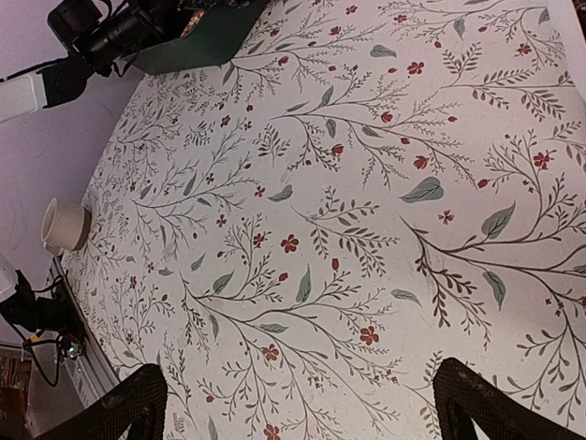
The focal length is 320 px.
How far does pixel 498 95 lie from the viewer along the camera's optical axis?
21.0 cm

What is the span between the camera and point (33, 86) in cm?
30.2

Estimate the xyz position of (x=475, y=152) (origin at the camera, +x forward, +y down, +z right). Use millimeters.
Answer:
(212, -51, 138)

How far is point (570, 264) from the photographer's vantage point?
154 mm

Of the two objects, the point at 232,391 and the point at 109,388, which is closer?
the point at 232,391

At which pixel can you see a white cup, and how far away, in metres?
(65,227), 0.493 metres

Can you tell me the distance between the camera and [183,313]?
0.326 m

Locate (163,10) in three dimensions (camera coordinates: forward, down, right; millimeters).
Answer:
(335, -275, -172)

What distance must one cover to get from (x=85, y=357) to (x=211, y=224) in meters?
0.358

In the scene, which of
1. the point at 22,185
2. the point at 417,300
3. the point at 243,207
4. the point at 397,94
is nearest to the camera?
the point at 417,300

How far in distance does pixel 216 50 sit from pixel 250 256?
0.307 m

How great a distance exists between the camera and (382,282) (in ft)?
0.736

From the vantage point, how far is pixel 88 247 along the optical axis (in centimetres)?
51.7

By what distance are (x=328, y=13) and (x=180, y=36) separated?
0.716 ft

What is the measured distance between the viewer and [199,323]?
0.308 metres

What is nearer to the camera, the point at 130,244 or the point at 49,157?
the point at 130,244

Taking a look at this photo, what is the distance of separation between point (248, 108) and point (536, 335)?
365 mm

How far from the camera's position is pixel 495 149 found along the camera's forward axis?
203 mm
